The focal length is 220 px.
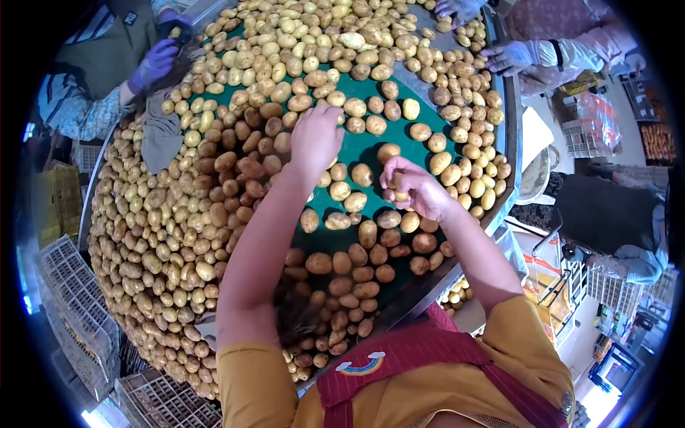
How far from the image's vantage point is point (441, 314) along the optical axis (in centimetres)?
50.1

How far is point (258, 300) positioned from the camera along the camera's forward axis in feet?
0.86

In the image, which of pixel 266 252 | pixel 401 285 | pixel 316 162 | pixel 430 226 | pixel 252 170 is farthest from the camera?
pixel 401 285

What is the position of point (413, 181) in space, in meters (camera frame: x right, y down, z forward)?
(0.099, -0.057, 0.323)

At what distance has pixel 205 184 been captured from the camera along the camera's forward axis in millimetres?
393

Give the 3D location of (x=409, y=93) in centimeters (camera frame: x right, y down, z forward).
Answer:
(13.9, -29.1, 44.1)

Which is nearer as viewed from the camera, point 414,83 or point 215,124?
point 215,124

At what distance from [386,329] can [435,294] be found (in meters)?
0.13

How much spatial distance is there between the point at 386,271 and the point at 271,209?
278 mm

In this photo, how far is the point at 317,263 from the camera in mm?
430

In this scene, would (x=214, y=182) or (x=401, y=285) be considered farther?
(x=401, y=285)

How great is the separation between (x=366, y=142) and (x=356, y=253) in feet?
0.76

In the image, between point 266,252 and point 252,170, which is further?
point 252,170

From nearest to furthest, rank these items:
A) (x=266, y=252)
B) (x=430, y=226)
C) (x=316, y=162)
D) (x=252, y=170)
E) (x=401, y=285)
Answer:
(x=266, y=252) → (x=316, y=162) → (x=252, y=170) → (x=430, y=226) → (x=401, y=285)

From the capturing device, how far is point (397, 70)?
0.44 meters

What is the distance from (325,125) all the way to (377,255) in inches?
10.65

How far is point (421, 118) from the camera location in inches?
17.69

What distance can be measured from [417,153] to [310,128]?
0.26 metres

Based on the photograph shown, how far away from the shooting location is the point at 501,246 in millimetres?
618

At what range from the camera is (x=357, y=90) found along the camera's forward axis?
17.03 inches

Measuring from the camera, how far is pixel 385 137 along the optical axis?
44.8 cm

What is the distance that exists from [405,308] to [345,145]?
0.39 m

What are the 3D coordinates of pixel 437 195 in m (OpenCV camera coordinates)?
(0.138, -0.035, 0.324)
